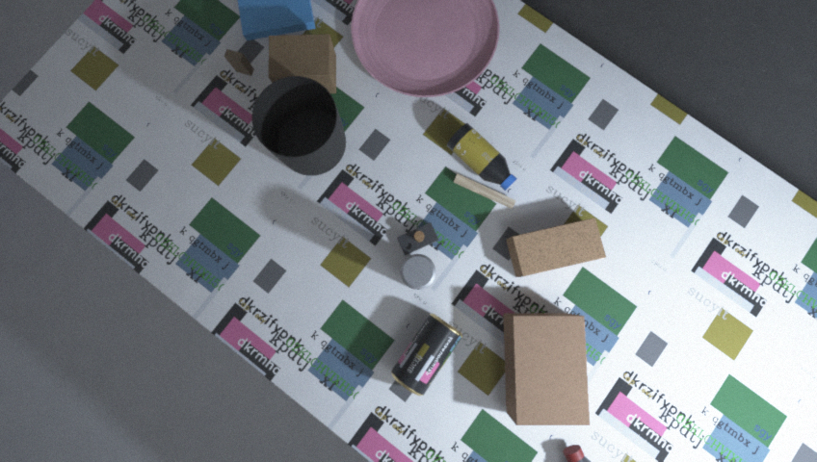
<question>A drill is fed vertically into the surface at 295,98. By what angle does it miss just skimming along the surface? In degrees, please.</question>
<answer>2°</answer>
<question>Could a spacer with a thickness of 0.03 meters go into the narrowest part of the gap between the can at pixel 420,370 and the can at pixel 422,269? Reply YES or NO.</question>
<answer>YES</answer>
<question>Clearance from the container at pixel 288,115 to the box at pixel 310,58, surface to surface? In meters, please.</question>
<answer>0.03 meters</answer>
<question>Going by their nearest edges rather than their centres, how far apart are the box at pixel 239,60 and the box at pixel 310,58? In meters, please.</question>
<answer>0.05 meters</answer>
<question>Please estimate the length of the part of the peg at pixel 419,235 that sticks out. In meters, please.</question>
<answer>0.02 meters</answer>
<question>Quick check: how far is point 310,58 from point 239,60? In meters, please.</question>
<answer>0.13 meters</answer>
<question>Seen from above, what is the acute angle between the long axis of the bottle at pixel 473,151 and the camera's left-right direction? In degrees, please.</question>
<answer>45°</answer>
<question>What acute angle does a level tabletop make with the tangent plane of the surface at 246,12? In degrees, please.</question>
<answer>0°</answer>
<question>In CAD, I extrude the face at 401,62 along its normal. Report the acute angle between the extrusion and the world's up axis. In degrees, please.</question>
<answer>0°</answer>
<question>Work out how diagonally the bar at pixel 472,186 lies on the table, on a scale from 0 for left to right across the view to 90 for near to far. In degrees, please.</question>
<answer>25°</answer>
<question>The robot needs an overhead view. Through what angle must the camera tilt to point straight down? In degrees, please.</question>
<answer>8°</answer>
